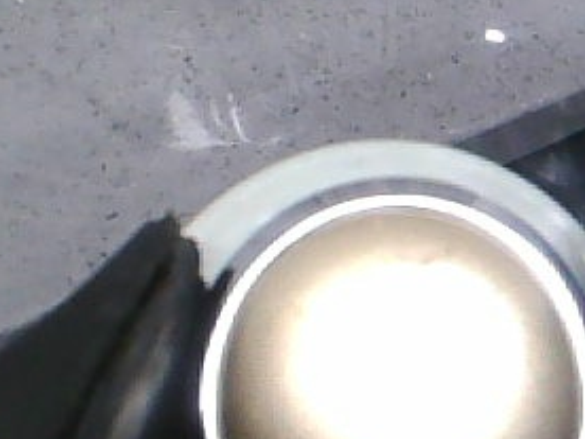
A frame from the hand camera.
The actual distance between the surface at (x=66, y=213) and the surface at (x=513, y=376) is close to 0.231 m.
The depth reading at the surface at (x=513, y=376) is 0.107 m.
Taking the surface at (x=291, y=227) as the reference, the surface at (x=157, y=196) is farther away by 0.209 m.
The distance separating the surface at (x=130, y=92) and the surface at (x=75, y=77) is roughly 0.018 m.
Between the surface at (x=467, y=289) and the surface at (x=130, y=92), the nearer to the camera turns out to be the surface at (x=467, y=289).
